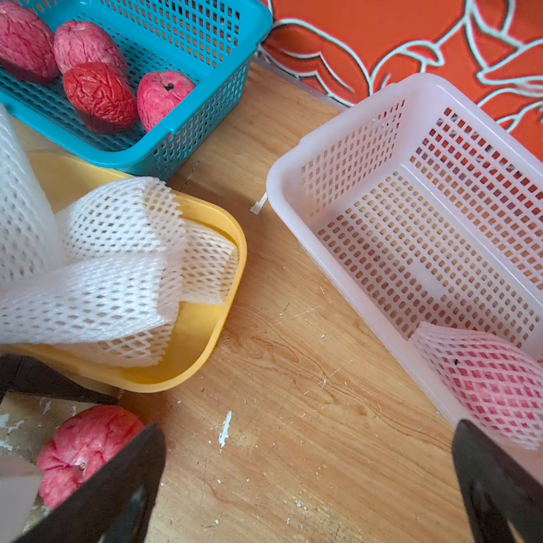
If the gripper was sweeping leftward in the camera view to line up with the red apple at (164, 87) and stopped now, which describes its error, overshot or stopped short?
stopped short
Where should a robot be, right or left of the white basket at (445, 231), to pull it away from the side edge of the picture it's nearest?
left
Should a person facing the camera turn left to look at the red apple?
no
